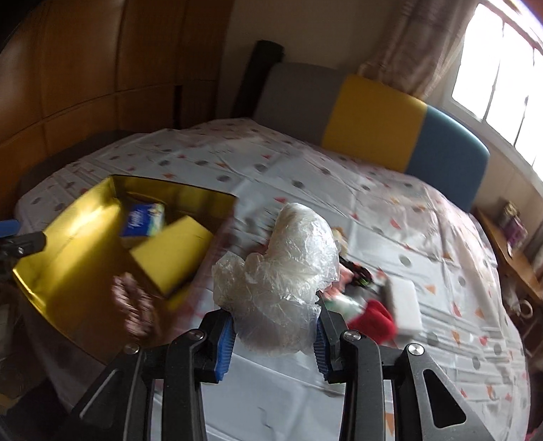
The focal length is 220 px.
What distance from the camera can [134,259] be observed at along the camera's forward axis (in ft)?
0.738

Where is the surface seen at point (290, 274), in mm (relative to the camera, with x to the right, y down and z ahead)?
(8, 22, 87)

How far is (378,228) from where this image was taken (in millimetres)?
446

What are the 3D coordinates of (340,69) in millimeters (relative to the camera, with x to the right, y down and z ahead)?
(365, -826, 925)

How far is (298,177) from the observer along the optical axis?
542mm

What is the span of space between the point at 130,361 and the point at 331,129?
0.974m

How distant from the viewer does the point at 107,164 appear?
0.462 m

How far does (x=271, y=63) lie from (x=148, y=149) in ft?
2.739

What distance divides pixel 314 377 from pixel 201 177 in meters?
0.426

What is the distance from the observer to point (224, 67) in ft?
3.991

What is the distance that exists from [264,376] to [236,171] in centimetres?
42.1

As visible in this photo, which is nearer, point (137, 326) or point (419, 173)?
point (137, 326)

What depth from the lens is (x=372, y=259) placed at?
35.4 centimetres

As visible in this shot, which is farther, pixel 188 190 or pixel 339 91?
pixel 339 91

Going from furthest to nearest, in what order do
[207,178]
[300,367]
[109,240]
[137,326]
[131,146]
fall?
[131,146] → [207,178] → [109,240] → [300,367] → [137,326]

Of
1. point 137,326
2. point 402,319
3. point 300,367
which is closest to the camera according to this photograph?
point 137,326

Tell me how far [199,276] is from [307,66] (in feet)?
3.486

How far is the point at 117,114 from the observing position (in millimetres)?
769

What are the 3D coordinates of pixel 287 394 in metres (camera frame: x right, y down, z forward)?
(0.016, 0.175, 0.168)

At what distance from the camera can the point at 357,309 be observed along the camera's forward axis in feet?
0.779

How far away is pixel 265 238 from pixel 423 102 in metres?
0.940

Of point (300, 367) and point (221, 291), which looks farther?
point (300, 367)

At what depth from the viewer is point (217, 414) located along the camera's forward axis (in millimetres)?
138
